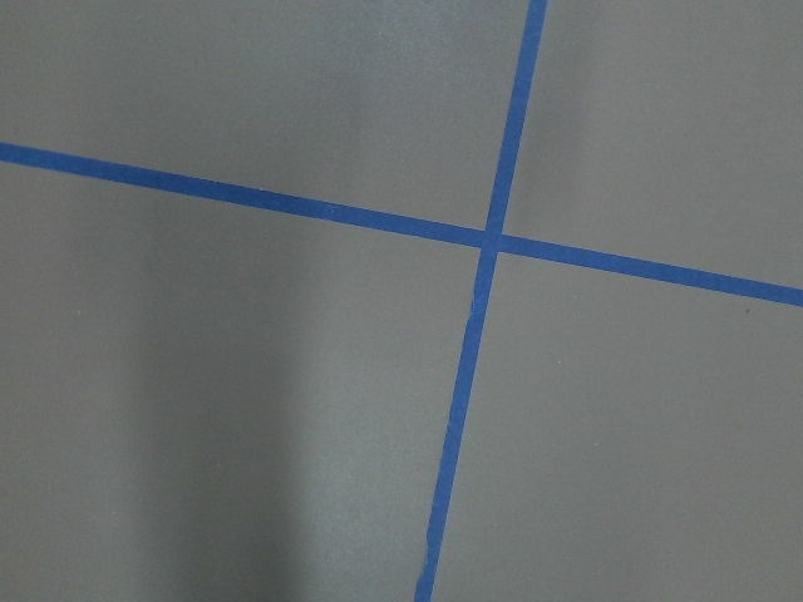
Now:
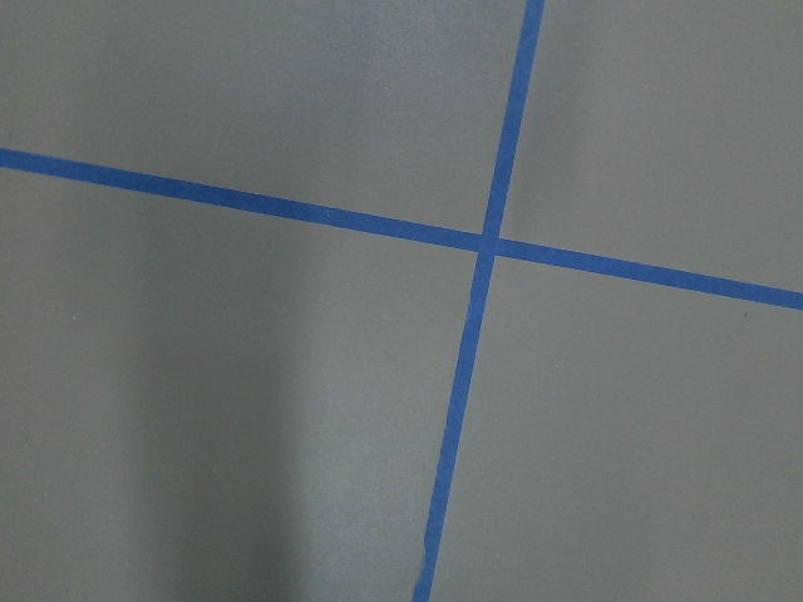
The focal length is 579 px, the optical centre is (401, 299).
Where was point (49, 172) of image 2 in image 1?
[54, 167]
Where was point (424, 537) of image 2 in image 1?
[427, 533]
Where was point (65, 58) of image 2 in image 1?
[71, 54]
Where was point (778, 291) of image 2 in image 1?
[780, 288]
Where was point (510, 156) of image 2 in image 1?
[513, 152]
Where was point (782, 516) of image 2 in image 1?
[783, 512]
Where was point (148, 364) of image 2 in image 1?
[152, 359]
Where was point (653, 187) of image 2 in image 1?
[655, 184]
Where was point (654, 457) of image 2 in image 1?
[656, 453]
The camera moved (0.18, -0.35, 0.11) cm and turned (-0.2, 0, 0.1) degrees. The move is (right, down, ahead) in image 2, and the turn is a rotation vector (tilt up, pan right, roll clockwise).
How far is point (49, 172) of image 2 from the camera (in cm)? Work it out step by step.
In image 1: (54, 167)
Lens distortion: small
With the camera's turn undone = (54, 167) rotated by (0.2, 0, -0.1) degrees = (53, 165)
Disparity in y = 165 - 172 = -7 px, too small to triangulate
Depth ≈ 31.6 cm
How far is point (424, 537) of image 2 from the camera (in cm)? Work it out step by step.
In image 1: (427, 533)
Lens distortion: small
With the camera's turn undone = (427, 533) rotated by (0.2, 0, -0.1) degrees = (427, 531)
Disparity in y = 531 - 537 = -6 px, too small to triangulate
Depth ≈ 35.1 cm
